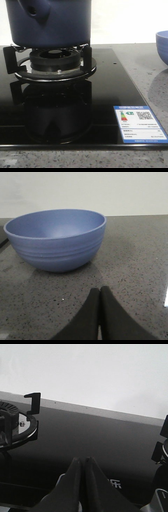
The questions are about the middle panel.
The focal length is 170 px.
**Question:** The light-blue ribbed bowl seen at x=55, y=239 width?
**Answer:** 123 mm

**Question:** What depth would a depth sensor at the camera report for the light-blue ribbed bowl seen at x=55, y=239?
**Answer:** 201 mm

